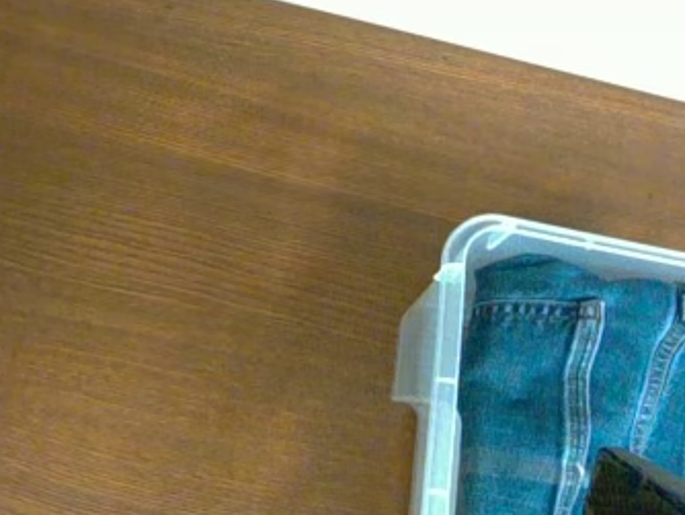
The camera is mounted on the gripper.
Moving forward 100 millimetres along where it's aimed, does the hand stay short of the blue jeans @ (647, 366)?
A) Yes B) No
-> A)
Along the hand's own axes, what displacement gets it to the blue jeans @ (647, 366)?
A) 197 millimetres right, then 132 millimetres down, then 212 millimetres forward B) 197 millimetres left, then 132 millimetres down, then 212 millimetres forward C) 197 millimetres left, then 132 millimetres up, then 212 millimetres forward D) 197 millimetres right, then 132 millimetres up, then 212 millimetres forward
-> A)
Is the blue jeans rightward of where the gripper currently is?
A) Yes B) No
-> A)
